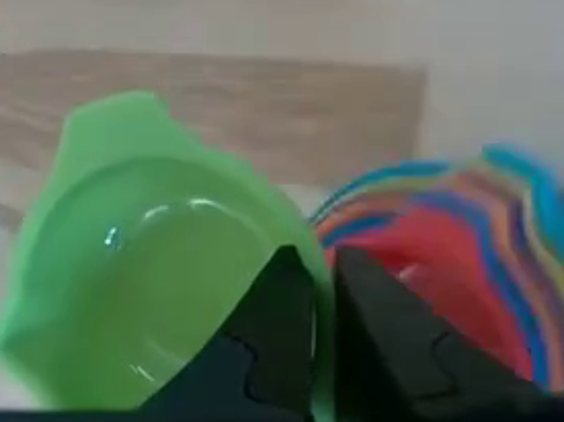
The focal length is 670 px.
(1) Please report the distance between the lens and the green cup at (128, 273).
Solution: 0.125 m.
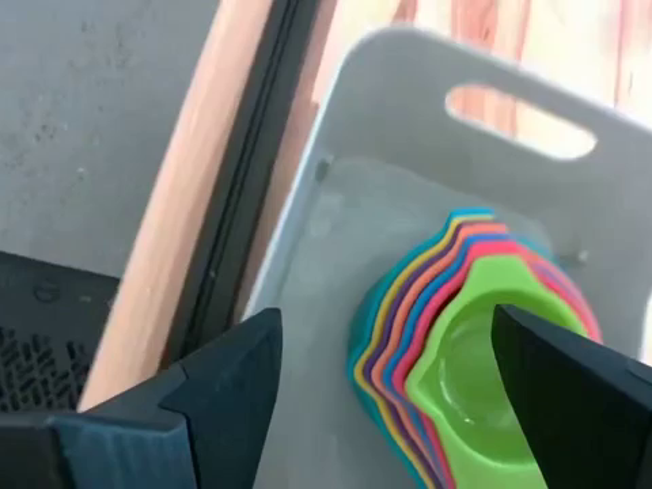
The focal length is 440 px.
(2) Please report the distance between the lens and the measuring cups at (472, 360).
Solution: 0.130 m.
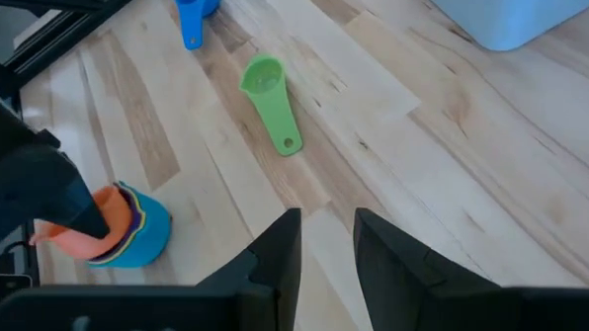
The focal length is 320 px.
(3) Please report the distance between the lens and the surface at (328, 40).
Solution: 0.395 m.
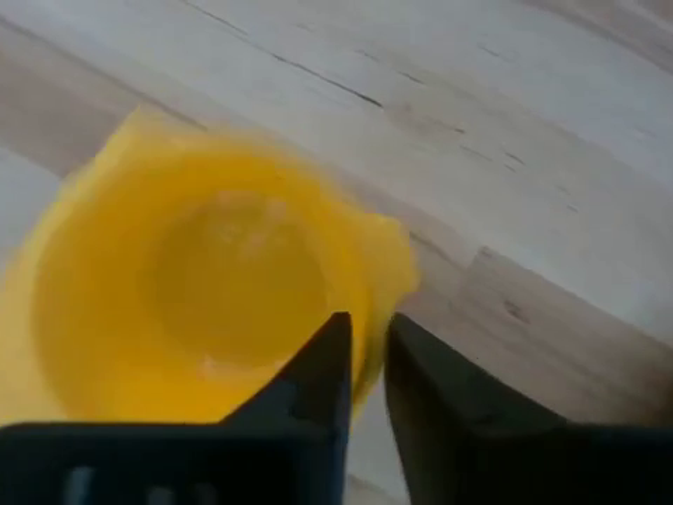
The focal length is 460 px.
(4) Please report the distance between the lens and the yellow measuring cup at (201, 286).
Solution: 0.144 m.
